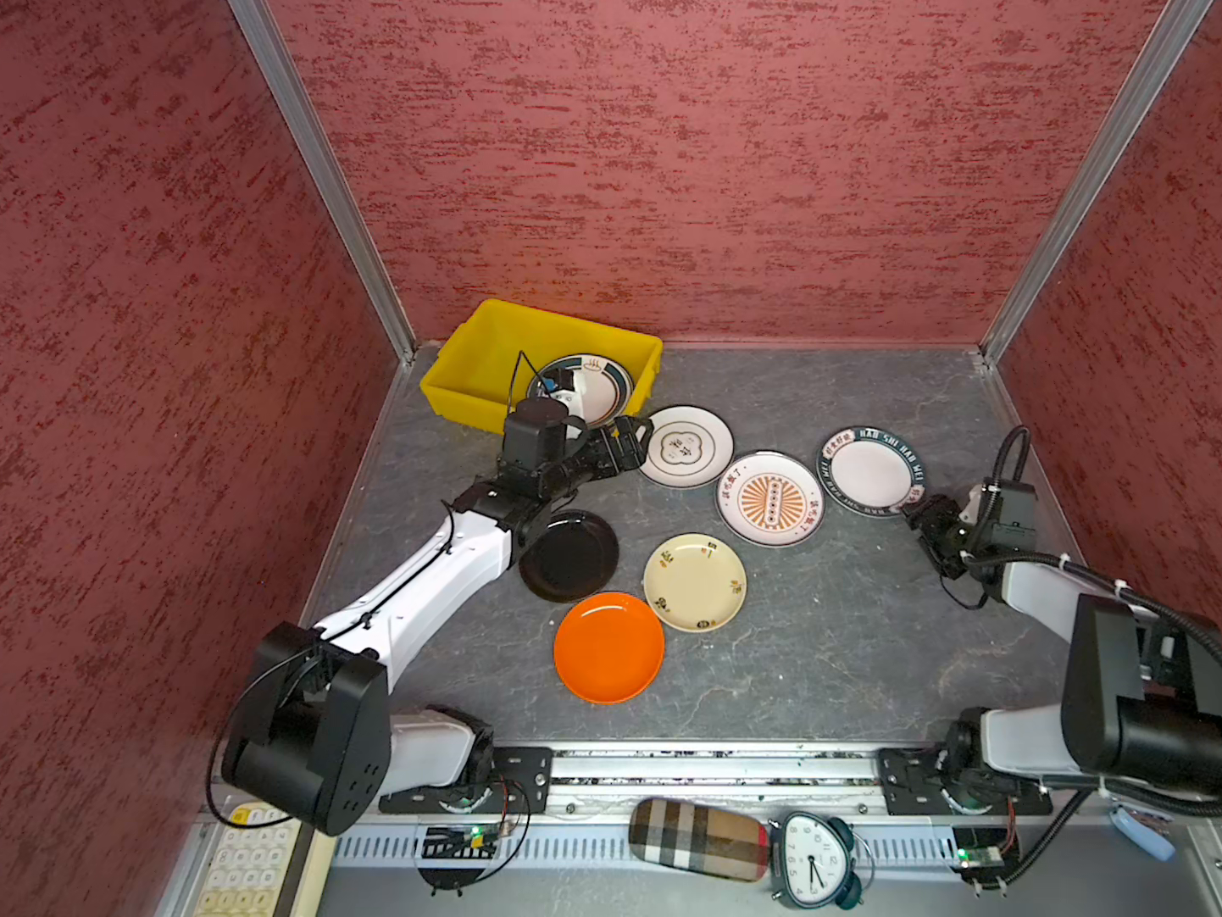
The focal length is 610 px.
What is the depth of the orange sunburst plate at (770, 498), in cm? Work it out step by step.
Opposite edges: (715, 498), (824, 498)
Actual span ≈ 17.9 cm
Span in the image = 824 - 715 = 109 px
Distance = focal length · actual span / span in the image = 610 · 17.9 / 109 = 100.2 cm
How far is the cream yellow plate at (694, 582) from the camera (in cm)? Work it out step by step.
Opposite edges: (694, 531), (694, 632)
Actual span ≈ 14.9 cm
Span in the image = 632 - 531 = 101 px
Distance = focal length · actual span / span in the image = 610 · 14.9 / 101 = 90.0 cm
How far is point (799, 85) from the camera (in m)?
0.882
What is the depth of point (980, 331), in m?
1.275
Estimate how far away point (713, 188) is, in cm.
101.2
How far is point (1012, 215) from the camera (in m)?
1.066
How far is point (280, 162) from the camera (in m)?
0.893
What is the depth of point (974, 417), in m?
1.146
